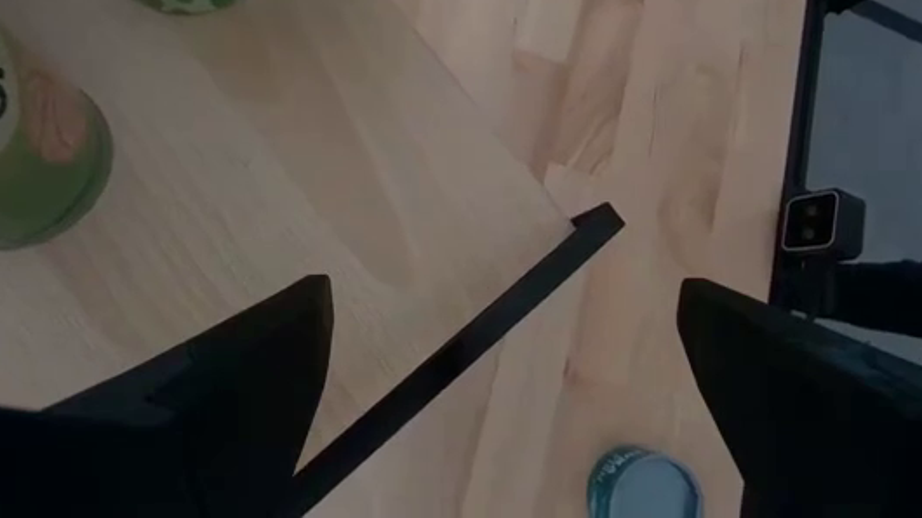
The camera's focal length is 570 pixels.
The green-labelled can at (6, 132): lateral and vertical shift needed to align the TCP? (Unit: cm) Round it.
13 cm to the left / 3 cm up
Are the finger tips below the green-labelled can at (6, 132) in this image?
yes
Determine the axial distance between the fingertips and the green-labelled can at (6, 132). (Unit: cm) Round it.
4 cm
